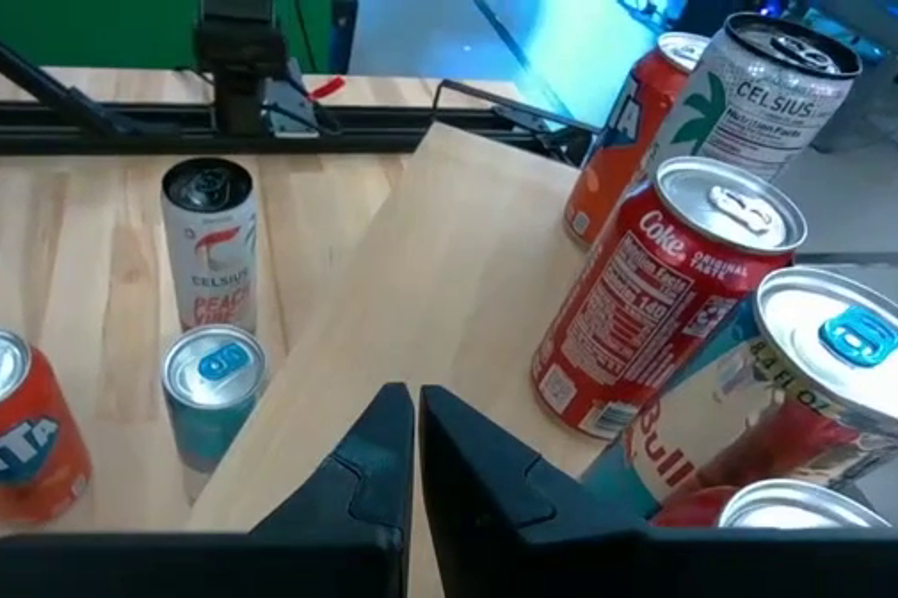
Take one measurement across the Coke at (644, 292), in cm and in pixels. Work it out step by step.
Physical size ~ 12.6 cm
Opposite edges: (540, 396), (759, 179)
Size in pixels = sqrt((759 - 540)**2 + (396 - 179)**2) = 308 px
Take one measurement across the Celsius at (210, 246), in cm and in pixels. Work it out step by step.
Physical size ~ 5.5 cm
Opposite edges: (168, 246), (256, 246)
Size in pixels = 256 - 168 = 88 px
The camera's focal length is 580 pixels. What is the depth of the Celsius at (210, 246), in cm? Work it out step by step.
Distance from the camera = focal length * physical size / size in pixels = 580 * 5.5 / 88 = 36.2 cm
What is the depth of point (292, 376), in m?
0.276
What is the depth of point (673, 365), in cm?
22.1
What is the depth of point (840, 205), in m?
2.458
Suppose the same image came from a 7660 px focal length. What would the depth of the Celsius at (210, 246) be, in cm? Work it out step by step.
Distance from the camera = focal length * physical size / size in pixels = 7660 * 5.5 / 88 = 478.8 cm
